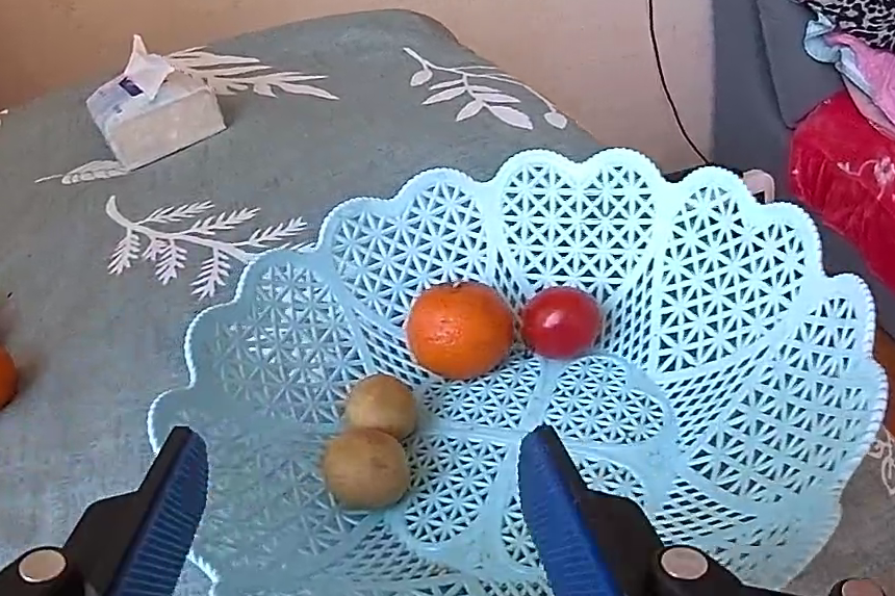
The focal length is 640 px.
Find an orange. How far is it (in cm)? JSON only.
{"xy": [459, 327], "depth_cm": 22.6}
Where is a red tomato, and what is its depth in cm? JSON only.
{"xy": [563, 317], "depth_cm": 22.3}
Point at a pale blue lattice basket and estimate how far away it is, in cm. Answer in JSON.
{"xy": [725, 403], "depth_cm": 18.1}
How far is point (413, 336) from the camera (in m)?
0.234
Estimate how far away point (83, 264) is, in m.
0.381
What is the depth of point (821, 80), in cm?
115.9
